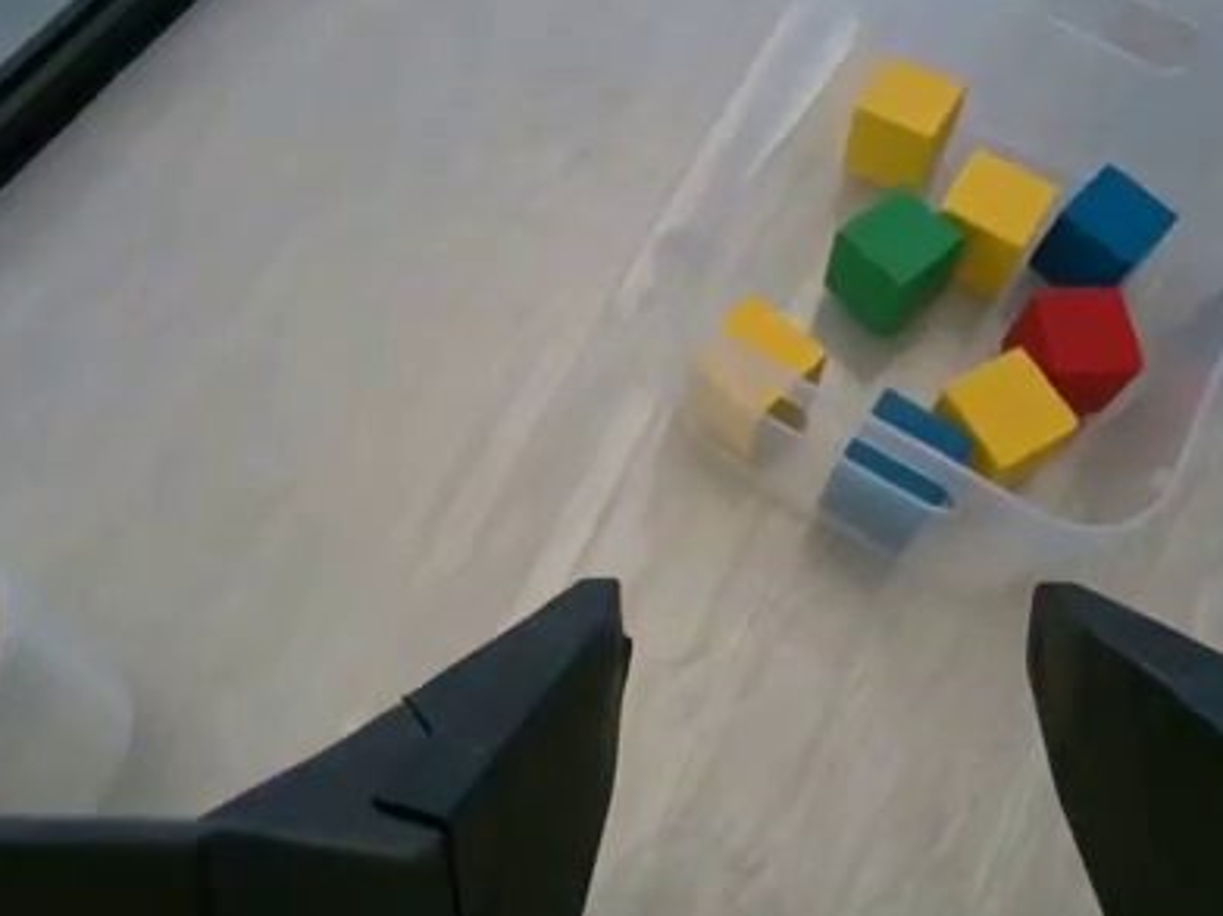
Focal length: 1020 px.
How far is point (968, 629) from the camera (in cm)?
29.8
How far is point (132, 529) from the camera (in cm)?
29.4
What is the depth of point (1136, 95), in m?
0.35
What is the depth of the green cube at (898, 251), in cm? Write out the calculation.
True size ≈ 4.1 cm
Edges: (844, 306), (937, 213)
Size in the image = √((937 − 844)² + (306 − 213)²) = 132 px
Distance = focal length × true size / size in the image = 1020 × 4.1 / 132 = 31.7 cm
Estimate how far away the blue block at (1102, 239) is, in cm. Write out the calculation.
True size ≈ 2.8 cm
Edges: (1068, 205), (1130, 267)
Size in the image = √((1130 − 1068)² + (267 − 205)²) = 88 px
Distance = focal length × true size / size in the image = 1020 × 2.8 / 88 = 32.5 cm
